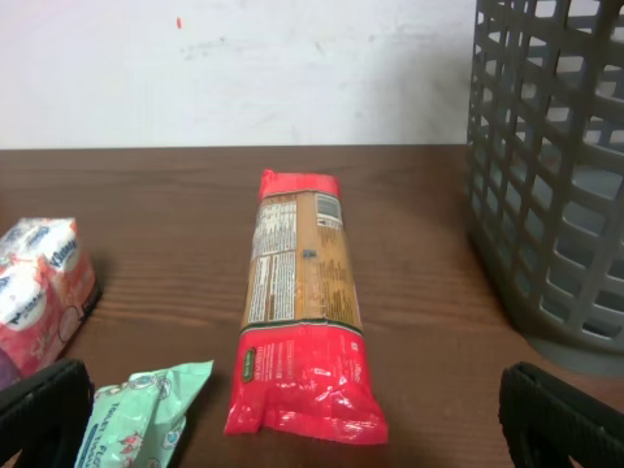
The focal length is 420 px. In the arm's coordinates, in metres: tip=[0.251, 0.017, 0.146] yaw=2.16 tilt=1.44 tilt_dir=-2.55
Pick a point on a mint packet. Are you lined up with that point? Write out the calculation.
Mint packet: pixel (137, 420)
Where the gripper would land if lowered vertically: below the image
Error right in the image ≈ -0.083 m
Error up in the image ≈ 0.063 m
Image right, in the arm's axes = (cos(yaw), sin(yaw)) = (cos(2.16), sin(2.16)) = (-0.556, 0.831)
Image up, in the arm's axes = (-sin(yaw), cos(yaw)) = (-0.831, -0.556)
Move = error right × image right + error up × image up = -0.083 × (-0.556, 0.831) + 0.063 × (-0.831, -0.556) = (-0.006, -0.104) m
Goal = tip + move = (0.251, 0.017) + (-0.006, -0.104) = (0.245, -0.087) m
Length of the move = √((-0.006)² + (-0.104)²) = 0.104 m
Lined up (within 0.02 m)? 0.104 ≥ 0.02, so no
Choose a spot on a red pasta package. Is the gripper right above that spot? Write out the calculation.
Red pasta package: pixel (300, 395)
Where the gripper would land if lowered vertically: below the image
Error right in the image ≈ -0.001 m
Error up in the image ≈ 0.091 m
Image right, in the arm's axes = (cos(yaw), sin(yaw)) = (cos(2.16), sin(2.16)) = (-0.556, 0.831)
Image up, in the arm's axes = (-sin(yaw), cos(yaw)) = (-0.831, -0.556)
Move = error right × image right + error up × image up = -0.001 × (-0.556, 0.831) + 0.091 × (-0.831, -0.556) = (-0.075, -0.051) m
Goal = tip + move = (0.251, 0.017) + (-0.075, -0.051) = (0.176, -0.034) m
Length of the move = √((-0.075)² + (-0.051)²) = 0.091 m
Lined up (within 0.02 m)? 0.091 ≥ 0.02, so no
